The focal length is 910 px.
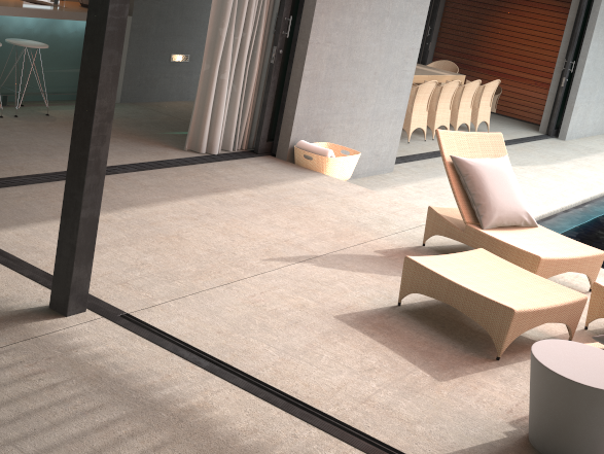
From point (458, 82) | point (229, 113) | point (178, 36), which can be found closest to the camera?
point (229, 113)

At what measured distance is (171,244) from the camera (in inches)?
216

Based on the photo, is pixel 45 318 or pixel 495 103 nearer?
pixel 45 318

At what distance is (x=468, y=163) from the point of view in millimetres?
6282

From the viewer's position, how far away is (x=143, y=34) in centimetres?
932

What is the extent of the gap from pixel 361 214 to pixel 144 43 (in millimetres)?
3650

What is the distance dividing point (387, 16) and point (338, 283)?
438 cm

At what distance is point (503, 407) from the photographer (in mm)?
4229

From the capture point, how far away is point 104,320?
4.24m

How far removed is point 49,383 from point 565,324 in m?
2.96

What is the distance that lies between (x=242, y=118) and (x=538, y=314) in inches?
160

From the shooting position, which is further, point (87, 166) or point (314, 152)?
point (314, 152)

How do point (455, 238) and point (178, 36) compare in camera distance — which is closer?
point (455, 238)

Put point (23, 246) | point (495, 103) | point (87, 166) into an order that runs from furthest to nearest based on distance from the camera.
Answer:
1. point (495, 103)
2. point (23, 246)
3. point (87, 166)

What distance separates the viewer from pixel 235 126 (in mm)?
8045

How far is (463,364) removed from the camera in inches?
181

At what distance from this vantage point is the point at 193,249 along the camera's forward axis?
216 inches

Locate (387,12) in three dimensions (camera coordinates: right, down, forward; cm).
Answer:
(85, -213, 896)

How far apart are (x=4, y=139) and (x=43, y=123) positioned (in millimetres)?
820

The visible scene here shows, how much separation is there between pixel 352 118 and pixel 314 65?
103cm

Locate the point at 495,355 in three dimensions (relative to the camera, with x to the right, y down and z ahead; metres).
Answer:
(1.01, 0.67, 4.80)

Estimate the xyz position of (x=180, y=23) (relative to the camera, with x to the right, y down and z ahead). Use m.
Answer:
(-1.31, -2.20, 9.72)

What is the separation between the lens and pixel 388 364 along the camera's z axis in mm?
4427
